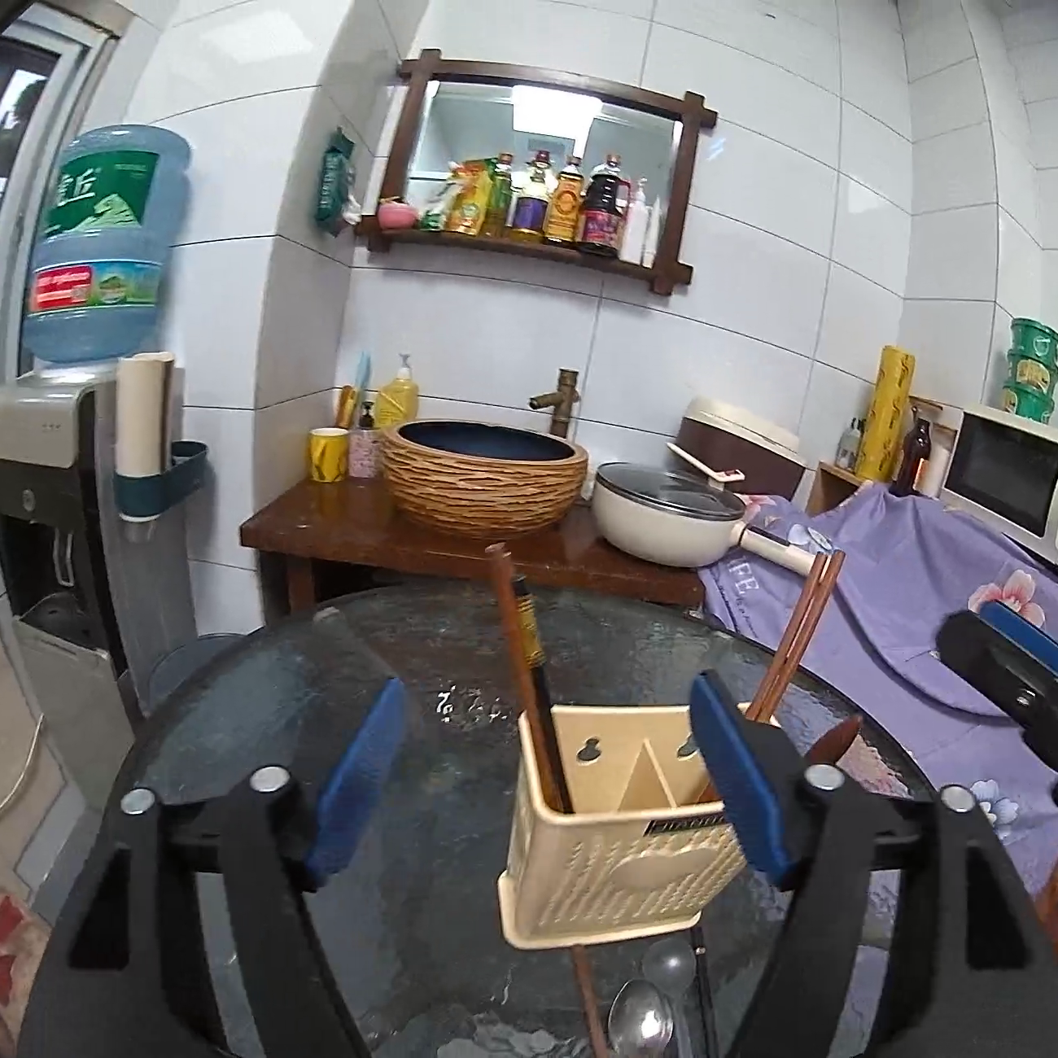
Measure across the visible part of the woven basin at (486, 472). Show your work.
Actual size ~ 34.7 cm
Edges: (379, 464), (575, 497)
Size in pixels = sqrt((575 - 379)**2 + (497 - 464)**2) = 199 px
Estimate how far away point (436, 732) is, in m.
0.41
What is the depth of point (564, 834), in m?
0.18
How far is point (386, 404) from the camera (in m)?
1.04
